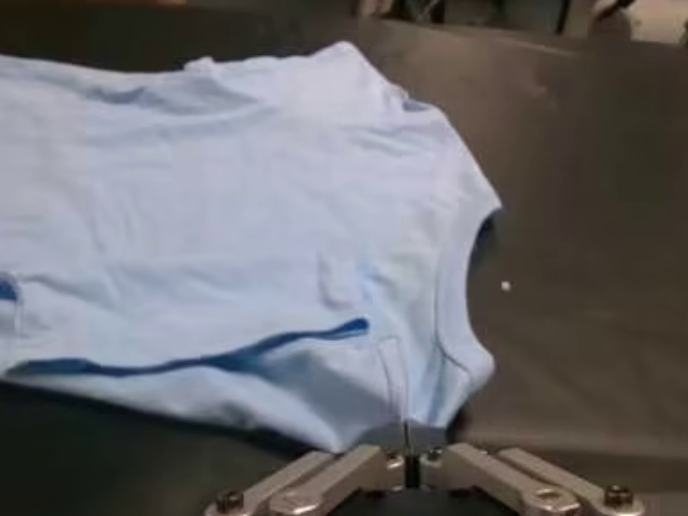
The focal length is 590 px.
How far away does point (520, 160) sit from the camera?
446mm

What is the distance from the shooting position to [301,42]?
590 mm

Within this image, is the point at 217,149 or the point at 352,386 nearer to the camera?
the point at 352,386

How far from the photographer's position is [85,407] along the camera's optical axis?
0.902 feet

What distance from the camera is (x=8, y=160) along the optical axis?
411 millimetres

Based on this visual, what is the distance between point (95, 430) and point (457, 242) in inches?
8.40

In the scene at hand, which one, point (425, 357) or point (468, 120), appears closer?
point (425, 357)

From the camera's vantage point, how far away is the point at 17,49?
0.558m

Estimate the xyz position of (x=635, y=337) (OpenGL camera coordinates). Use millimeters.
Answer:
(161, -44, -313)

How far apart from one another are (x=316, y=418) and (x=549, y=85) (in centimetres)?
41.4

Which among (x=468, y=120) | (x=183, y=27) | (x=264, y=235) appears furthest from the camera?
(x=183, y=27)

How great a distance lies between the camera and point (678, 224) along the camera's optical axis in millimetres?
391

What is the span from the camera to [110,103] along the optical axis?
472mm

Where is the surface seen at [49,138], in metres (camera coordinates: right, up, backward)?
(-0.209, 0.084, -0.434)

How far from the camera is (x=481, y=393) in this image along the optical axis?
284 millimetres

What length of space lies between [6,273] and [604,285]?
336mm

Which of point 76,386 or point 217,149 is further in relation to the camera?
point 217,149

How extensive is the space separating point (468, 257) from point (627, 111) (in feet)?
0.921

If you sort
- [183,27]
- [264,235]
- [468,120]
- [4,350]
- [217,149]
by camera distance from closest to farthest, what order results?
1. [4,350]
2. [264,235]
3. [217,149]
4. [468,120]
5. [183,27]

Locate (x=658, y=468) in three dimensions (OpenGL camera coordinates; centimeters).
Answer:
(14.3, -9.6, -25.4)

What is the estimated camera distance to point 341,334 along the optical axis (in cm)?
28.3

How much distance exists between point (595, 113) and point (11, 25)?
21.89 inches
